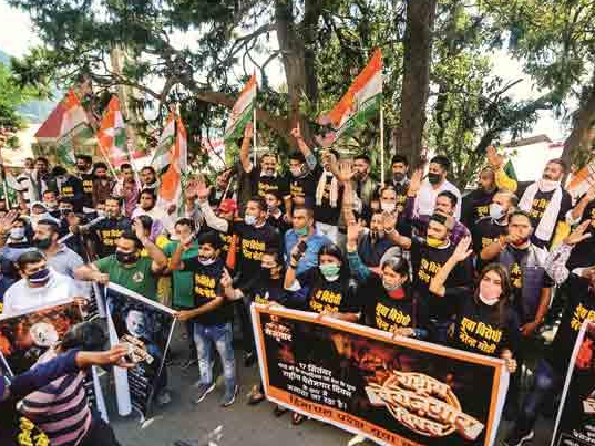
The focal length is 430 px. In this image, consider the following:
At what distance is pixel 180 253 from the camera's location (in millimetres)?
4807

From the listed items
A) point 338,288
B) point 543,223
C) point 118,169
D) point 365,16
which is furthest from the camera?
point 365,16

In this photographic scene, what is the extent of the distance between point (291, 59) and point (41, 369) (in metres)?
7.72

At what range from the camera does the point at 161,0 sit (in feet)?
25.2

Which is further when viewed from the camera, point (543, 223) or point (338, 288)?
point (543, 223)

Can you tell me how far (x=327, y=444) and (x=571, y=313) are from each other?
2.42 metres

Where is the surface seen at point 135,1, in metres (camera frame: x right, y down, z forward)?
(-2.83, -3.87, 7.57)

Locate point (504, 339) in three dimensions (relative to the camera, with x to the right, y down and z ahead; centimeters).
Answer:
(159, 89, 323)

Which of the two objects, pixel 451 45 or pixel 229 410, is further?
pixel 451 45

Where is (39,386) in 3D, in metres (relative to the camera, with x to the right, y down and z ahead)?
(-1.39, 0.89, 2.31)

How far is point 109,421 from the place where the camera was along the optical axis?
14.4 ft

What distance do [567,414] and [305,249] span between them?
2.75 m

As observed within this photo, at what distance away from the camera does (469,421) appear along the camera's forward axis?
3.18 metres

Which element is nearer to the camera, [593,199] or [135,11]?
[593,199]

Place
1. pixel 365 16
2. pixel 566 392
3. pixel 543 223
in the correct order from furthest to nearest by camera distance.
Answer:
pixel 365 16, pixel 543 223, pixel 566 392

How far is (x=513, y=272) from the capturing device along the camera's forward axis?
4.05 m

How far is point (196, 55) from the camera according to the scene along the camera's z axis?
9.11m

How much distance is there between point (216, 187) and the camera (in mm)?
7977

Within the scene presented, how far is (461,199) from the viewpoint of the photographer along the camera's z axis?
611 centimetres

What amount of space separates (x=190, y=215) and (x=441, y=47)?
10709 mm

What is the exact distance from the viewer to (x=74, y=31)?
25.2ft

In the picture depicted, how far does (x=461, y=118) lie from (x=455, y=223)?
897 centimetres

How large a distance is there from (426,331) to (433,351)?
1.28 ft
